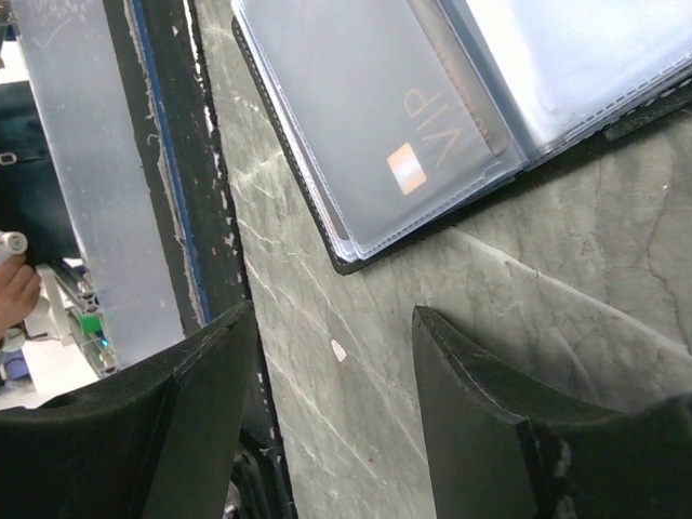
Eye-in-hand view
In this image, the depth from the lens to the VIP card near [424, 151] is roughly 11.2 cm.
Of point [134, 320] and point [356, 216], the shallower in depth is point [356, 216].
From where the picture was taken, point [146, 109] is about 28.8 cm away.
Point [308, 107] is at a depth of 13.7 cm.
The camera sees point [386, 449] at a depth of 19.2 cm.
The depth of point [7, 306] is 82.8 cm.
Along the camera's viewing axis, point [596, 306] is 10.6 cm out.
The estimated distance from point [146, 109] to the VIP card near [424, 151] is 23.5 cm.
